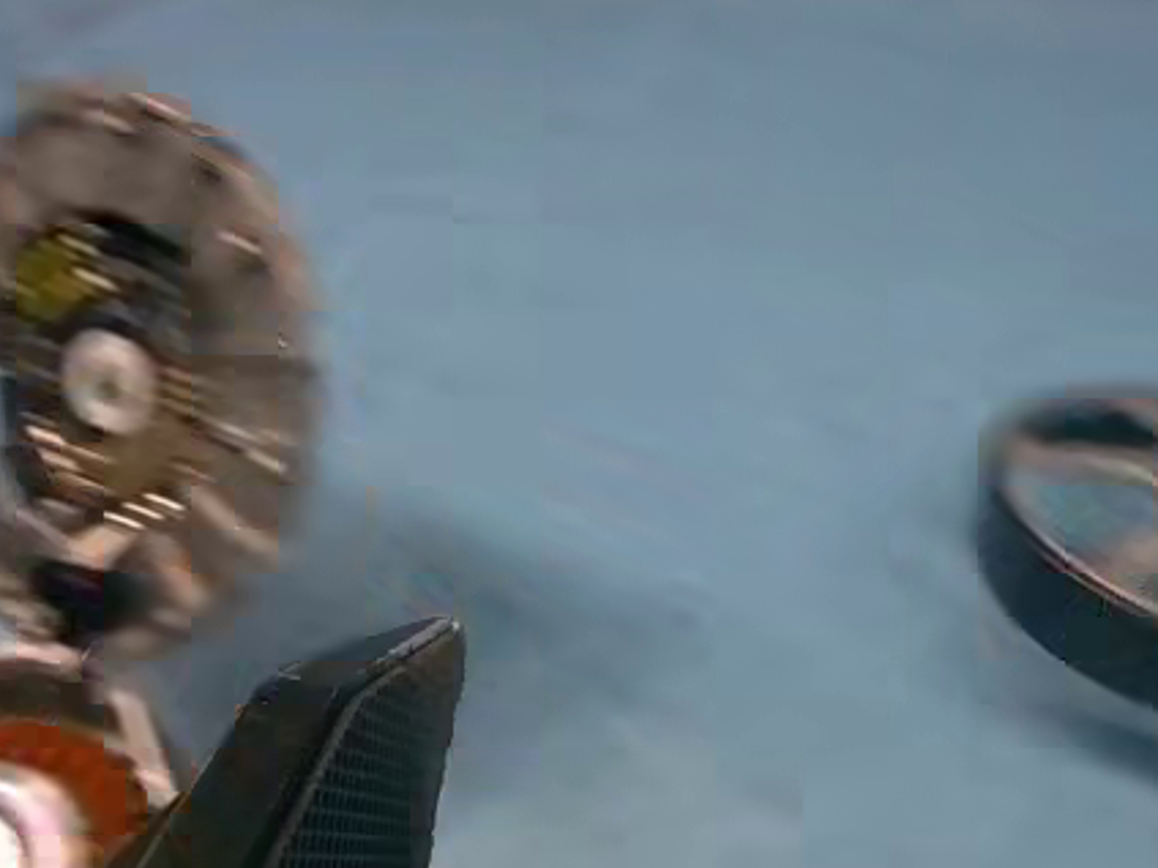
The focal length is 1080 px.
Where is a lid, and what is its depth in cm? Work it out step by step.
Position in the image: (105, 405)
Opposite edges: (89, 641), (123, 87)
Apparent span = sqrt((123 - 89)^2 + (641 - 87)^2) = 555 px
True span ≈ 9.2 cm
Depth = focal length * true span / apparent span = 1080 * 9.2 / 555 = 17.9 cm
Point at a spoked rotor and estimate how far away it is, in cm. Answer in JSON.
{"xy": [1142, 509], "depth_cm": 20.7}
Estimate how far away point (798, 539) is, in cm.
22.9
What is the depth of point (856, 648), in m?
0.21
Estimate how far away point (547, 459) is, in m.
0.26
